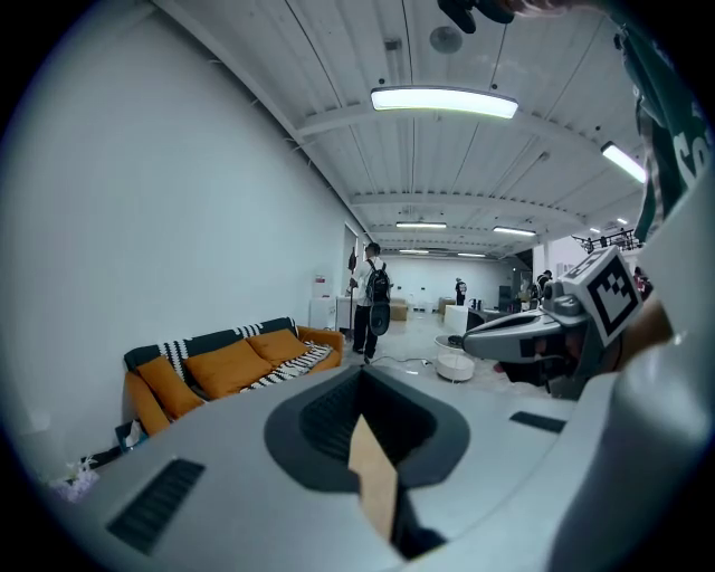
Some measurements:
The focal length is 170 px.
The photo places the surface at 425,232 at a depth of 452 centimetres.
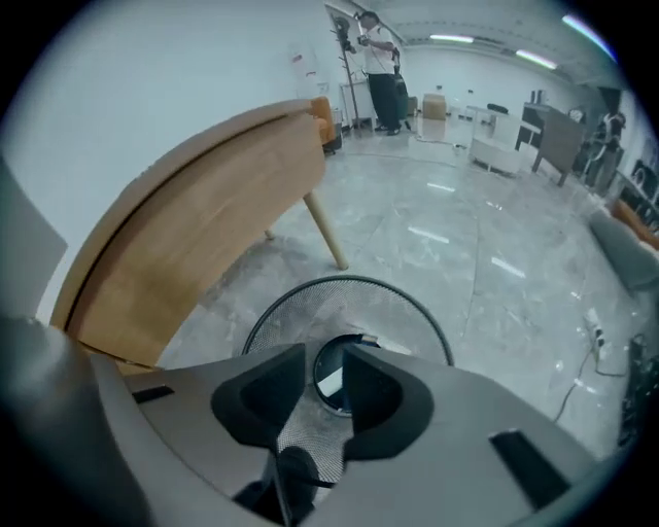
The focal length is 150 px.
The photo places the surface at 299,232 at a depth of 71 centimetres.
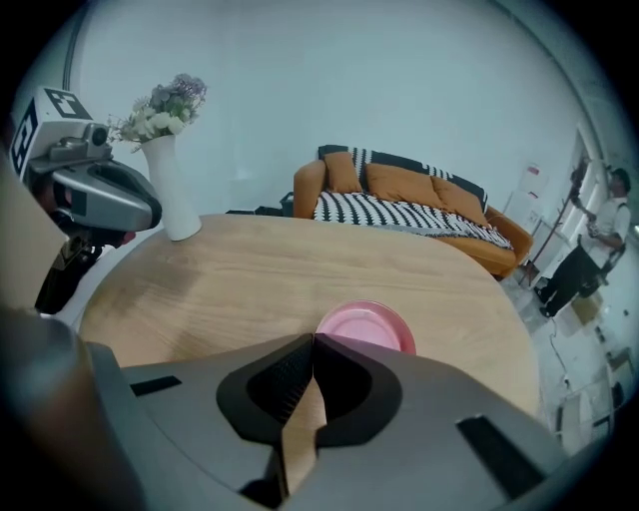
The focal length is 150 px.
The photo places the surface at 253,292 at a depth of 21 centimetres.
